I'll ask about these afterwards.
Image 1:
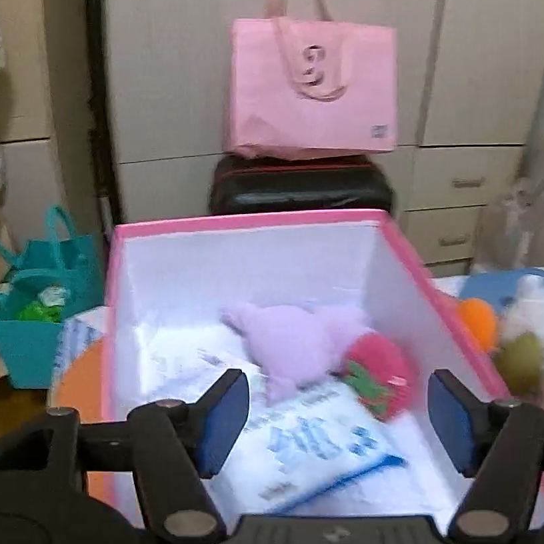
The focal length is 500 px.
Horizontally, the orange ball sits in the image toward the right.
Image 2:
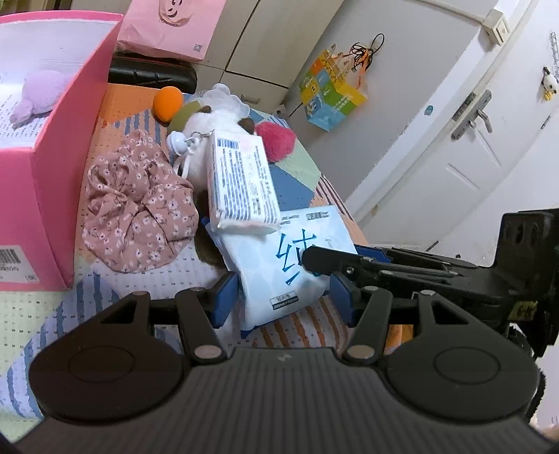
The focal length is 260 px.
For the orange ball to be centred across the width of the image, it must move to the right.
